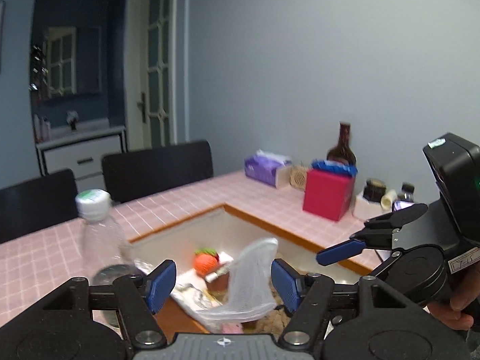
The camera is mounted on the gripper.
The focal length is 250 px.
How long is the purple tissue pack in actual size (mm)?
Answer: 164
The red box or the purple tissue pack: which one is farther away from the camera?
Answer: purple tissue pack
How broad is the purple tissue pack (mm)?
Answer: 85
